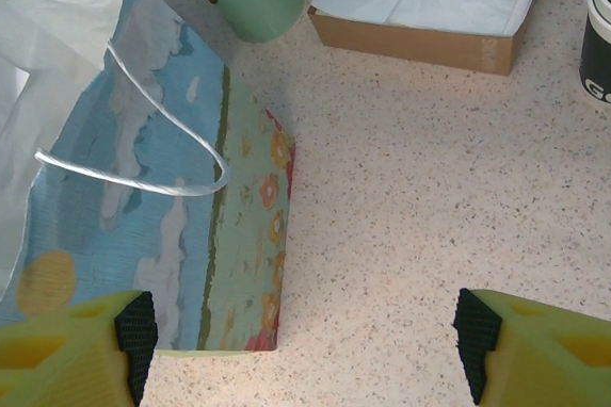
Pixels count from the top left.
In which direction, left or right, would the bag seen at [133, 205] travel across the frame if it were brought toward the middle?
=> right
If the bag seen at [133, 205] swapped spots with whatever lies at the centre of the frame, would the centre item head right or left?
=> left
